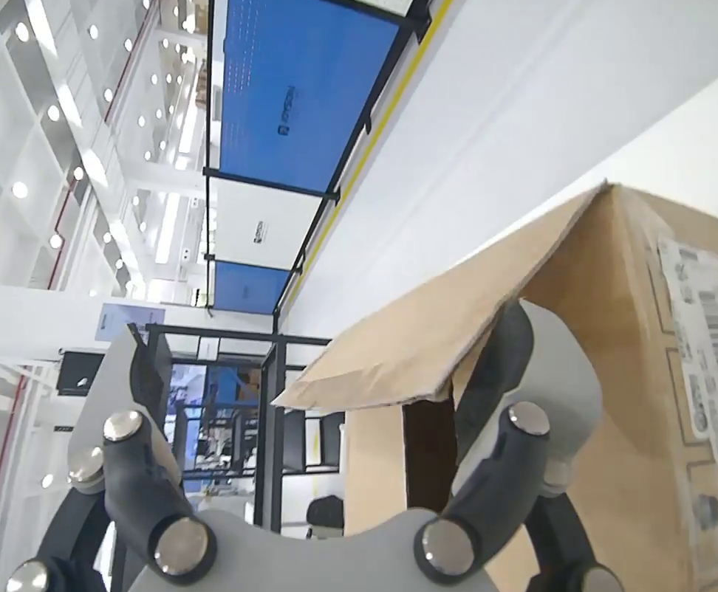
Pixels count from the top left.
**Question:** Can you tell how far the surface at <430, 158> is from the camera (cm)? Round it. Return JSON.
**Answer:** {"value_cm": 179}

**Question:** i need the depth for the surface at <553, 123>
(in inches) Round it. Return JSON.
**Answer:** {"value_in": 44}

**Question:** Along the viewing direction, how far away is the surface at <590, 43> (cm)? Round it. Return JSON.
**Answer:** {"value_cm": 100}

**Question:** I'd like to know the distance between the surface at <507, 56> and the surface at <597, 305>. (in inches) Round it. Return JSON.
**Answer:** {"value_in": 61}

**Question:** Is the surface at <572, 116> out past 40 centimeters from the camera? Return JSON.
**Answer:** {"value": true}

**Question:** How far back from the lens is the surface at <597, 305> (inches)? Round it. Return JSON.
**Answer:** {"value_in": 5}

